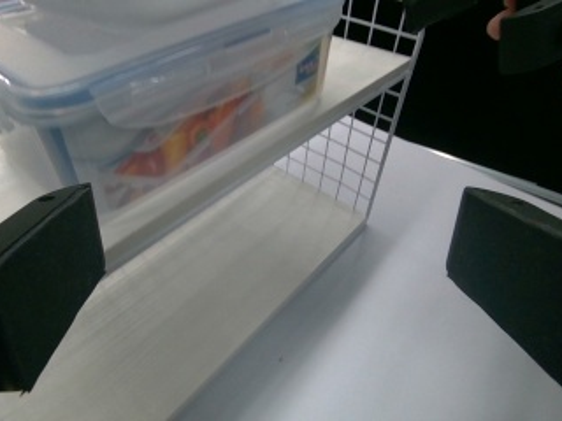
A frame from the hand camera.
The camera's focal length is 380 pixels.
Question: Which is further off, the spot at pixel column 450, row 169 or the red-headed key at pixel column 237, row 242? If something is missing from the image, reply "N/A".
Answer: N/A

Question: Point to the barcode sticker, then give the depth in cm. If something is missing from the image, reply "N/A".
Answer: N/A

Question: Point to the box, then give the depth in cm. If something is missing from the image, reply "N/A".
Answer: column 141, row 97, 14 cm

